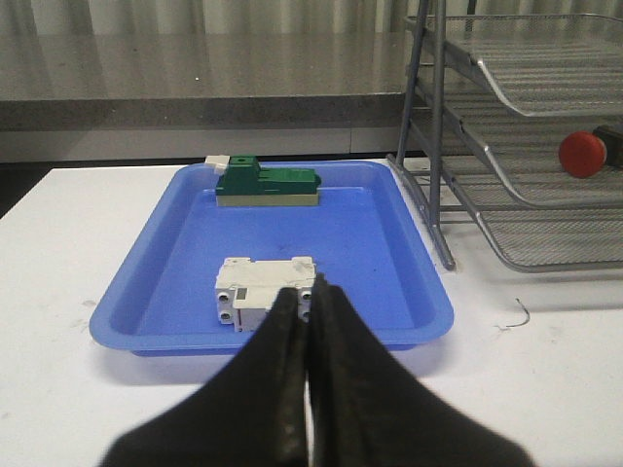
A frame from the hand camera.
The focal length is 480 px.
please estimate depth for the surface at (199, 27)
(in centimetres)
Answer: In camera coordinates, the surface at (199, 27) has a depth of 121.4 cm.
Please tell me the depth of the surface at (522, 355) as seen from the camera. (in centimetres)
Answer: Relative to the camera, the surface at (522, 355) sits at a depth of 34.9 cm.
What depth would a depth sensor at the camera report for the surface at (12, 215) (centimetres)?
Answer: The z-distance from the camera to the surface at (12, 215) is 54.4 cm.
Estimate the camera's range to the surface at (86, 354). (in centimetres)
Answer: From the lens, the surface at (86, 354) is about 35.1 cm away.
Guess how far the surface at (519, 355) is from the lens. (in centimetres)
Answer: The surface at (519, 355) appears at a camera distance of 34.8 cm.
What distance separates the surface at (319, 451) from the camera (centimetres)?
Answer: The surface at (319, 451) lies at roughly 8.9 cm from the camera.
What's the length of the vector from the surface at (109, 397) to the surface at (12, 215) (centimetres)?
Answer: In the real scene, the surface at (109, 397) and the surface at (12, 215) are separated by 32.7 cm, point to point.
